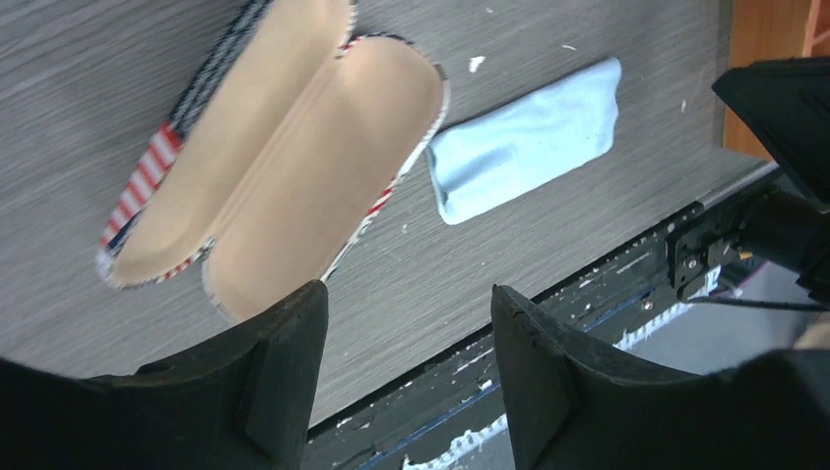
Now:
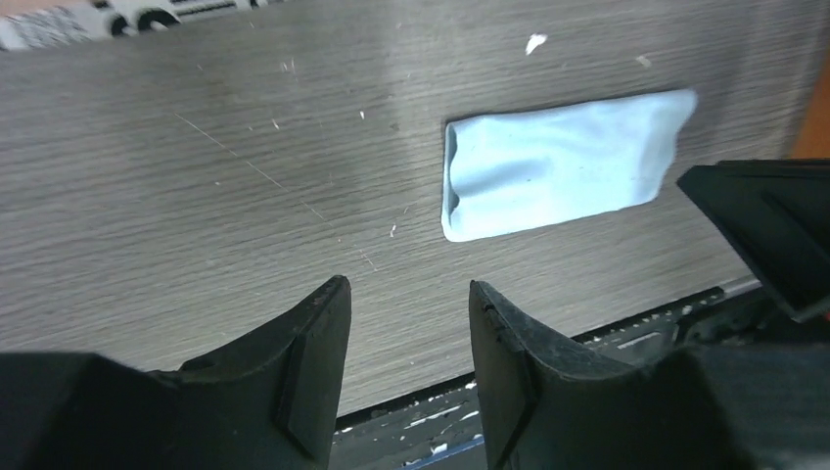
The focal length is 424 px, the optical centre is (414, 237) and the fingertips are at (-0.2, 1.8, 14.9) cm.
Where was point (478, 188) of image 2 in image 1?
[460, 182]
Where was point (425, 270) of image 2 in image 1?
[437, 251]
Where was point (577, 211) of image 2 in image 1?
[547, 175]
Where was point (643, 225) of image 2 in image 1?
[609, 170]
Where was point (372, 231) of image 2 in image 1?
[389, 233]
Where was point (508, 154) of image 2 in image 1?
[478, 150]
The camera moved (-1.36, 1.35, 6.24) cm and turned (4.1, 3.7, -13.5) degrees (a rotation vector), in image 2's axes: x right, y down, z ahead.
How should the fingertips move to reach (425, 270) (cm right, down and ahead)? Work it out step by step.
Match in image 1: (437, 251)
Lens distortion: small
With the camera's turn undone = (437, 251) rotated by (-4.1, -3.7, 13.5) degrees = (402, 283)
Disparity in x = 402 − 425 = -23 px
Pixels from centre = 402 − 414 = -12 px
Depth = (focal length × move right − pixels from centre × move ahead) ÷ disparity = (424 × (-1.36) − (-12) × 6.24) ÷ (-23) = (-576.64 − (-74.88)) ÷ (-23) = -501.76 ÷ (-23) = 21.8 cm
Right of the camera = (x − centre x) × depth ÷ focal length = (425 − 414) × 21.8 ÷ 424 = 0.6 cm
Down from the camera = (y − centre y) × depth ÷ focal length = (270 − 237) × 21.8 ÷ 424 = 1.7 cm
Offset = (right, down, depth) − fingertips = (0.6, 1.7, 21.8) − (-0.2, 1.8, 14.9) = (0.8, -0.1, 6.9) cm
Would the fingertips close on that exact spot? no
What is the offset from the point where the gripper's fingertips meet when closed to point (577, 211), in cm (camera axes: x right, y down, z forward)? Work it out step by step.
Match in image 1: (547, 175)
Lens distortion: small
With the camera's turn undone = (547, 175) rotated by (-4.1, -3.7, 13.5) degrees = (524, 235)
Disparity in x = 524 − 577 = -53 px
Pixels from centre = 524 − 414 = 110 px
Depth = (focal length × move right − pixels from centre × move ahead) ÷ disparity = (424 × (-1.36) − 110 × 6.24) ÷ (-53) = (-576.64 − 686.4) ÷ (-53) = -1263.04 ÷ (-53) = 23.8 cm
Right of the camera = (x − centre x) × depth ÷ focal length = (577 − 414) × 23.8 ÷ 424 = 9.1 cm
Down from the camera = (y − centre y) × depth ÷ focal length = (211 − 237) × 23.8 ÷ 424 = -1.5 cm
Offset = (right, down, depth) − fingertips = (9.1, -1.5, 23.8) − (-0.2, 1.8, 14.9) = (9.3, -3.3, 8.9) cm
Would the fingertips close on that exact spot? no
